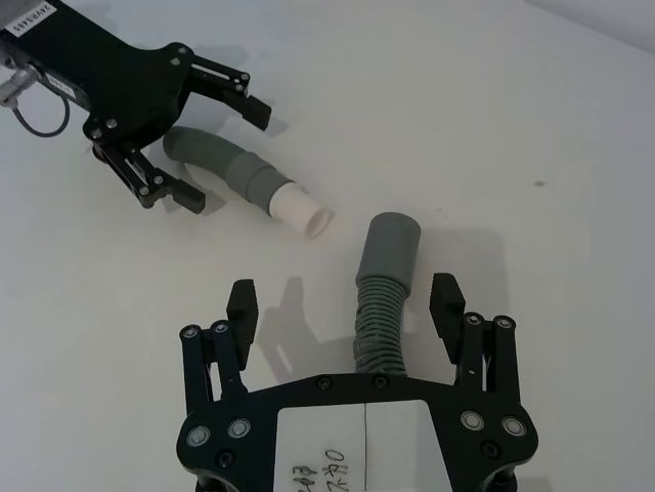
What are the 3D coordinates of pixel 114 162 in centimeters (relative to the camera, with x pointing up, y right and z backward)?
(4.6, -11.8, -21.9)

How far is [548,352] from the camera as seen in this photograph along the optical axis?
6.56 inches

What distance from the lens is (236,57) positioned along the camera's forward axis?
32.3 cm

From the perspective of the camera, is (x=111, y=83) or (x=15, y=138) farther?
(x=15, y=138)

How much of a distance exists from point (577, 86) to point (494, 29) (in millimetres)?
78

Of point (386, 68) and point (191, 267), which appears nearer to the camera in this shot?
point (191, 267)

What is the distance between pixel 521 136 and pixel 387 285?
0.13 meters

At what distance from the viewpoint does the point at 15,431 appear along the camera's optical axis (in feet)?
0.64

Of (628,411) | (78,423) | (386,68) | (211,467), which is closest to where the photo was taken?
(211,467)

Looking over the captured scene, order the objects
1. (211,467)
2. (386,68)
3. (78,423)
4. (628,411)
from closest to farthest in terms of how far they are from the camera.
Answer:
(211,467) < (628,411) < (78,423) < (386,68)

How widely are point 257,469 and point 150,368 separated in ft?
0.41

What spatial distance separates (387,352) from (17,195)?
0.958ft

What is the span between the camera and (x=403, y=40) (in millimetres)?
292

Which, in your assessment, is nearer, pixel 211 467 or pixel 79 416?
pixel 211 467

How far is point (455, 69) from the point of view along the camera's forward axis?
10.45 inches

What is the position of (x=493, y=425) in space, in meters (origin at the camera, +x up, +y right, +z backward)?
(-0.047, 0.043, -0.104)

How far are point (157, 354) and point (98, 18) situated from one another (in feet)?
1.27

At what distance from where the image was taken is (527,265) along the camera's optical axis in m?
0.19

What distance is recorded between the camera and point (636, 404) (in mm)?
152

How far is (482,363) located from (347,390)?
0.05 meters

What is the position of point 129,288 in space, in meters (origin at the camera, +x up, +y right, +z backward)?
(-0.024, -0.113, -0.225)

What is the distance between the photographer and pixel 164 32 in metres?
0.37

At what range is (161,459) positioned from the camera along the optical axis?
0.17 metres
